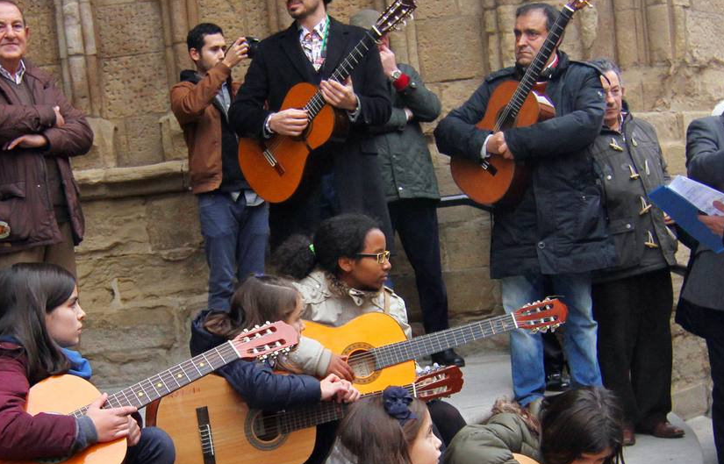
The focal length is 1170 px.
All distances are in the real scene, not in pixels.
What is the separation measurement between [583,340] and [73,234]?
240 cm

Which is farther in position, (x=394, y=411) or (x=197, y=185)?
(x=197, y=185)

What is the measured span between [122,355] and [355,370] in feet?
10.3

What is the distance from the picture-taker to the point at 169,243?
722 cm

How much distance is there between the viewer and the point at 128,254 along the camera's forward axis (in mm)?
7220

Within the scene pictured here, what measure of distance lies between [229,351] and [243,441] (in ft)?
1.64

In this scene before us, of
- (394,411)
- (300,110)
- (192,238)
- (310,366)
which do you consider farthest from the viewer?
(192,238)

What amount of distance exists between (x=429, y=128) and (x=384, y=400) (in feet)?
12.9

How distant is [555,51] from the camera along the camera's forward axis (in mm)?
5647

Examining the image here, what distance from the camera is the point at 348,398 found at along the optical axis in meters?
4.08

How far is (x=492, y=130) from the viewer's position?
227 inches

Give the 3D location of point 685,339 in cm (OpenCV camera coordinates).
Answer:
(195, 65, 711)

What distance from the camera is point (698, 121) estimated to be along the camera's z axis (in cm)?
515

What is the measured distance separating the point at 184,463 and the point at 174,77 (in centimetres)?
377

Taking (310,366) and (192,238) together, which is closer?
(310,366)

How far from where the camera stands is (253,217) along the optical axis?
624 centimetres

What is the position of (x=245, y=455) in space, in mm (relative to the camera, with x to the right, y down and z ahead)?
(-406, 778, 4045)

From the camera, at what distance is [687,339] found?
7.11 meters

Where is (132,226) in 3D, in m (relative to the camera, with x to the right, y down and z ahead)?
(-1.42, -0.03, 7.22)

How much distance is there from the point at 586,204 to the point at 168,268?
284 cm

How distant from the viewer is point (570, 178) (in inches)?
218

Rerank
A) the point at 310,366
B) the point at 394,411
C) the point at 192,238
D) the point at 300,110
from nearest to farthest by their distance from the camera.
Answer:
the point at 394,411
the point at 310,366
the point at 300,110
the point at 192,238

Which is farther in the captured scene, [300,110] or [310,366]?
[300,110]
